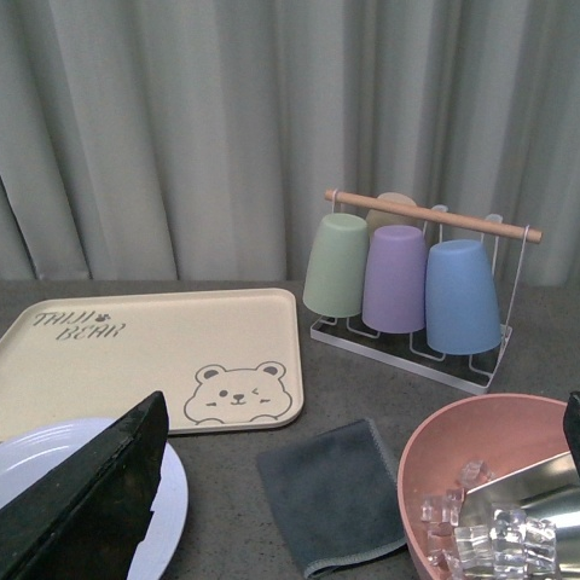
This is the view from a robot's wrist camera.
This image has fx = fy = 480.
Question: Fingertips to the grey cloth at pixel 329,488: how far? Measure in cm. Return JSON.
Answer: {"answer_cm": 35.7}

